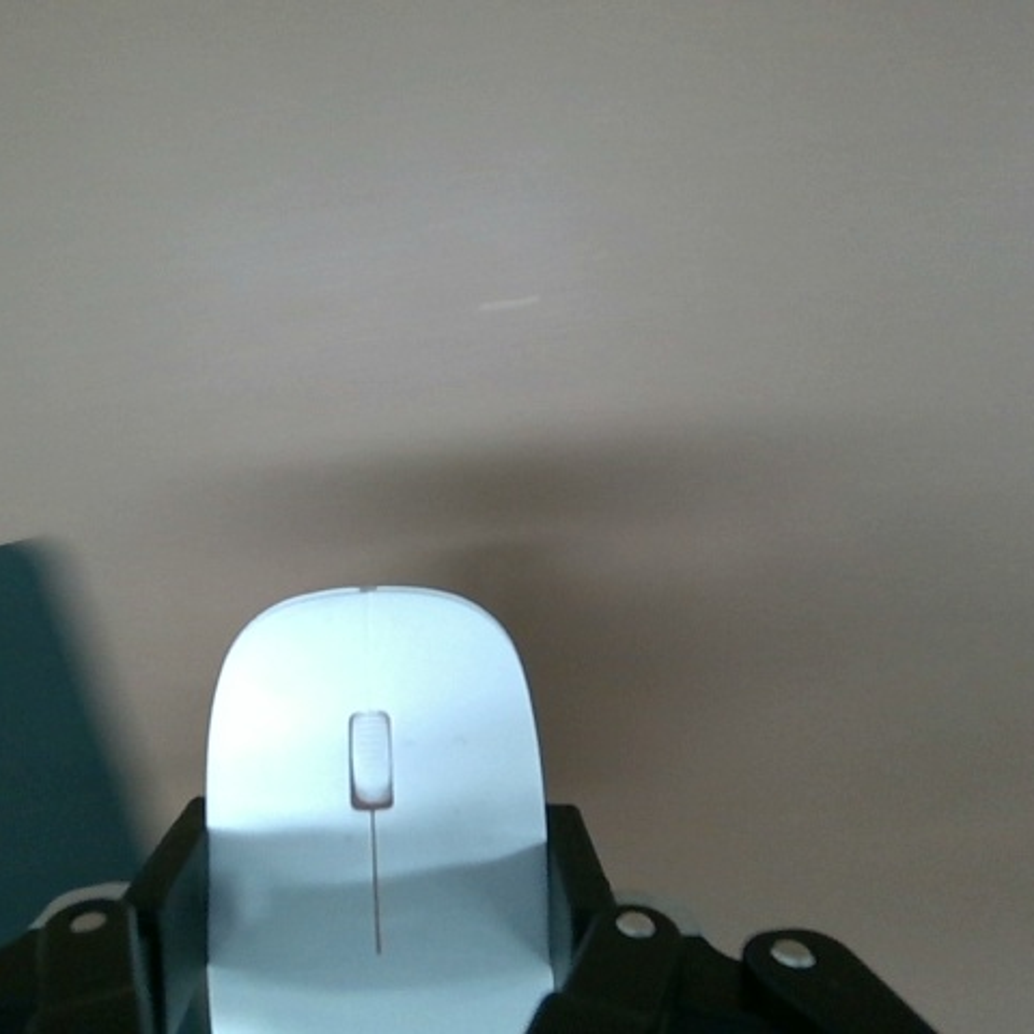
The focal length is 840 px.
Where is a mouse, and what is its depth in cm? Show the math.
Pixel: (373, 780)
Edges: (208, 813), (544, 807)
Span in the image = sqrt((544 - 208)^2 + (813 - 807)^2) = 336 px
Real span: about 5.6 cm
Depth = focal length * real span / span in the image = 840 * 5.6 / 336 = 14.0 cm
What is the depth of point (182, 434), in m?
0.273
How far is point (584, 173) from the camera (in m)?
0.254
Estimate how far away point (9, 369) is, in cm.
27.0
